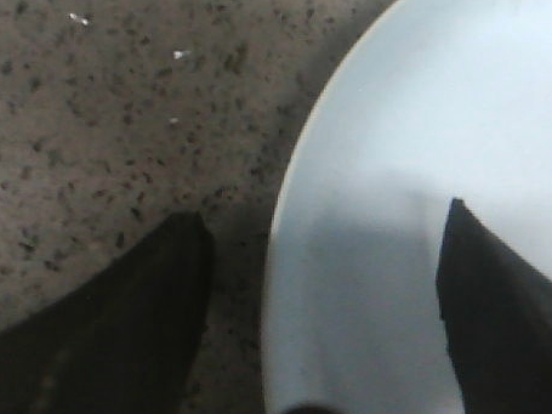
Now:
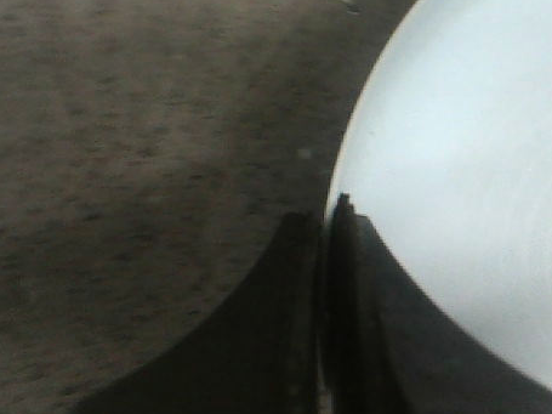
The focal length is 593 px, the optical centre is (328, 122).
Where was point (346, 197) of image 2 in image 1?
moved
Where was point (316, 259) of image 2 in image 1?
on the gripper
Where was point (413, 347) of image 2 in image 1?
on the gripper
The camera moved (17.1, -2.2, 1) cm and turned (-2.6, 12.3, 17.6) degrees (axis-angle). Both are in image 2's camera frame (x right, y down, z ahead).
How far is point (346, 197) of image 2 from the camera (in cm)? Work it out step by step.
In image 1: it moved, so can't triangulate
Depth by eye ~ 13.6 cm
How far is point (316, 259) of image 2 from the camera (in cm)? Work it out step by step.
In image 1: it moves with the camera, so can't triangulate
Depth by eye ~ 10.3 cm
